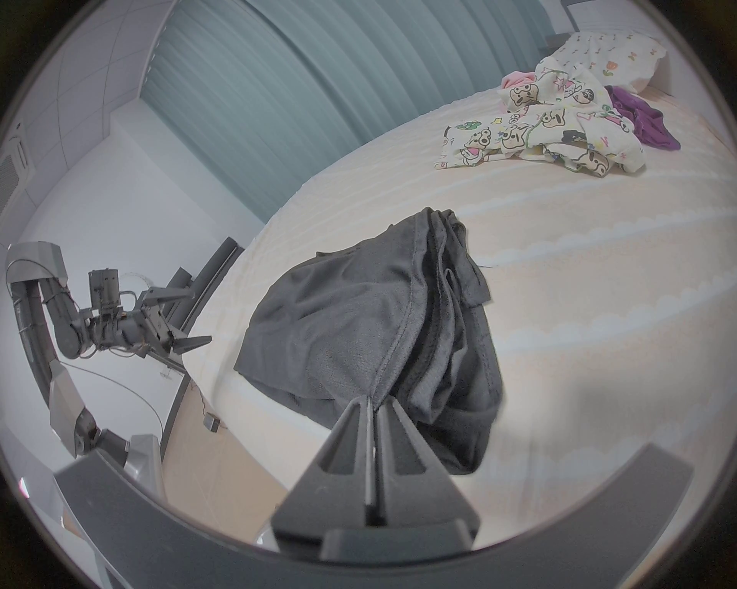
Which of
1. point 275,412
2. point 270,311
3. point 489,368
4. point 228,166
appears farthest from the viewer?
point 228,166

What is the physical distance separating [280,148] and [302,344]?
204.5 centimetres

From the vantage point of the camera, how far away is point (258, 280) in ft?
1.618

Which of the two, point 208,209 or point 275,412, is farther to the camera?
point 208,209

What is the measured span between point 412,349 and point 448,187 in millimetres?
253

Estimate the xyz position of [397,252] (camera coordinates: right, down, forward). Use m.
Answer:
(0.025, -0.036, 0.168)

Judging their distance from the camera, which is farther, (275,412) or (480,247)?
(275,412)

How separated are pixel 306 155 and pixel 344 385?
6.474 feet

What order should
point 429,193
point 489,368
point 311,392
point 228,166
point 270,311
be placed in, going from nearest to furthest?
point 489,368 < point 311,392 < point 270,311 < point 429,193 < point 228,166

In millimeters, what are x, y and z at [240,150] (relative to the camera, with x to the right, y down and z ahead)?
(-1293, -1464, 1516)

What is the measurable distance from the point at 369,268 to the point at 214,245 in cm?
276.1

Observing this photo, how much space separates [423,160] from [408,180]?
0.084 metres

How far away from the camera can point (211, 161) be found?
164.2 centimetres

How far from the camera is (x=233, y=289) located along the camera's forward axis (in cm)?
60.8

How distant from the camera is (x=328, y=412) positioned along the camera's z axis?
133 mm

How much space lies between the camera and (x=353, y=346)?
0.130 m

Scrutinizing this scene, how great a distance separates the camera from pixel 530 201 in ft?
0.522

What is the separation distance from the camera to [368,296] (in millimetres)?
155

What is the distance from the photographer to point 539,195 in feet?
0.511

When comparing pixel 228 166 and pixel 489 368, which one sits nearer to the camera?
pixel 489 368

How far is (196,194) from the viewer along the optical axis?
1.666 metres

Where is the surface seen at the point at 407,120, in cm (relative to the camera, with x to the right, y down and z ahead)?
(28.1, -123.7, 111.8)

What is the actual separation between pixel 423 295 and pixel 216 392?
0.403 m
